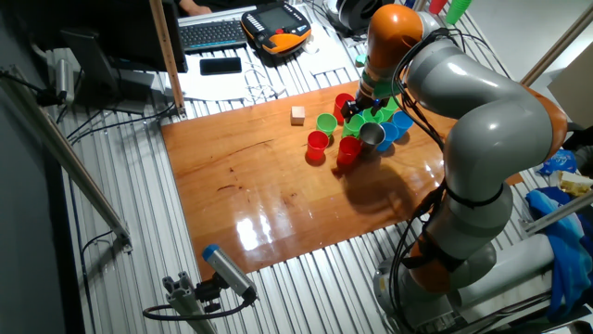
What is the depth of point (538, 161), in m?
0.729
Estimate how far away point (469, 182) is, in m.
0.743
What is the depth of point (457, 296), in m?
0.979
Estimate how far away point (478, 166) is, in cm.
71.2
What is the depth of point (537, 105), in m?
0.724
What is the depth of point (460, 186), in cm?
77.3
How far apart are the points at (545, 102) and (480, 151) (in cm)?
16.4
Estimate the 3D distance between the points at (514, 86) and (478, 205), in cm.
23.0
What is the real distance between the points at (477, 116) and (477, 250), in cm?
31.9
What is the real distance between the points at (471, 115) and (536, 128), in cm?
10.3
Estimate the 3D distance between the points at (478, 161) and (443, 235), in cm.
25.2
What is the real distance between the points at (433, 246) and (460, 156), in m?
0.281
